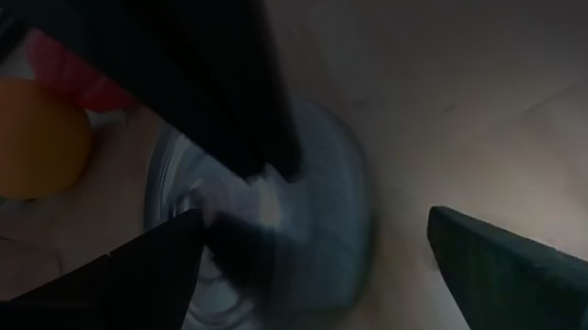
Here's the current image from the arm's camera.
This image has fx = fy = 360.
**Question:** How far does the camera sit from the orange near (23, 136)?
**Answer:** approx. 0.196 m

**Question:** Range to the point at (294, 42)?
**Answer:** approx. 0.174 m

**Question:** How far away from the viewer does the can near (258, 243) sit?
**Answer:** approx. 0.110 m

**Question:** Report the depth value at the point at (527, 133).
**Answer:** approx. 0.110 m

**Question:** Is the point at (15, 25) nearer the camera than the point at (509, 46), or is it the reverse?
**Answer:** the point at (509, 46)

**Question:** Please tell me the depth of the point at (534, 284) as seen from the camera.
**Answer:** approx. 0.070 m

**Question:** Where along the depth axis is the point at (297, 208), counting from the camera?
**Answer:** approx. 0.110 m

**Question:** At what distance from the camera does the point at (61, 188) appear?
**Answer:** approx. 0.226 m

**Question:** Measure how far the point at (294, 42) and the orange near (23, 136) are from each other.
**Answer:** approx. 0.161 m

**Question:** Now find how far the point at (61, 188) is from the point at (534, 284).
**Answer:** approx. 0.252 m

